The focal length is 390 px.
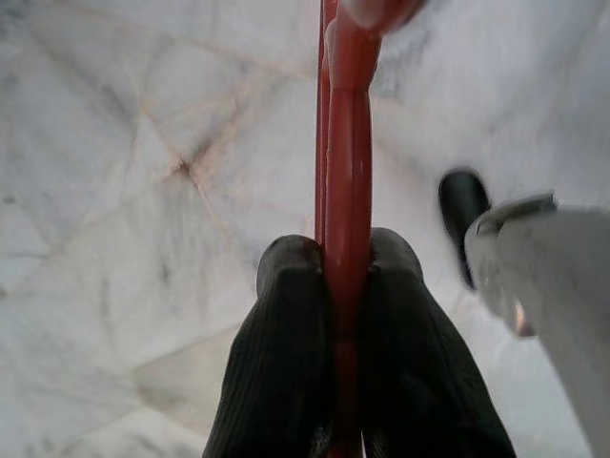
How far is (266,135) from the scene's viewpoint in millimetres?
676

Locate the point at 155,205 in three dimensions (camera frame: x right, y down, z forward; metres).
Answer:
(-0.298, -0.048, 0.749)

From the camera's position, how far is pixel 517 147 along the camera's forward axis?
579 millimetres

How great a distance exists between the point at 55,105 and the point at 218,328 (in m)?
0.59

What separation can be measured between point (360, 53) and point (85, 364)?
1018 millimetres

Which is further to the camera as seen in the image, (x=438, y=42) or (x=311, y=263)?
(x=438, y=42)

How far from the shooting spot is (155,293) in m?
0.79

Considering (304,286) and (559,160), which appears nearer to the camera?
(304,286)

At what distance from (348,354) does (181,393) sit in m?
0.86

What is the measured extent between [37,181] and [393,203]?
769 mm

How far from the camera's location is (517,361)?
62.5 centimetres

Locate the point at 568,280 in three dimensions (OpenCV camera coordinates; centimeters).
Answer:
(13.0, 2.5, 19.2)

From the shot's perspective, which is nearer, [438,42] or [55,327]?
[438,42]

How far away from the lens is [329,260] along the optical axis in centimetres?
7.4

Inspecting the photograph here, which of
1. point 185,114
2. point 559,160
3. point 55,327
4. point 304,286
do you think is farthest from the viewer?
point 55,327

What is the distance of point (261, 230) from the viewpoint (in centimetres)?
69.6

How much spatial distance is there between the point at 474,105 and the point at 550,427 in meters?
0.53

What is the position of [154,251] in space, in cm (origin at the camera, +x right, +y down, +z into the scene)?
(-30.7, 4.2, 76.7)

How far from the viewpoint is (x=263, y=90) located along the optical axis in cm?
66.2

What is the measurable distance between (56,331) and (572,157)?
1069mm

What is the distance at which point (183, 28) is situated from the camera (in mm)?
680

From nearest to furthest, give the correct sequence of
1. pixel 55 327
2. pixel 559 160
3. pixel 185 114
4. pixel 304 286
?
pixel 304 286, pixel 559 160, pixel 185 114, pixel 55 327

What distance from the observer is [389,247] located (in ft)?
0.26
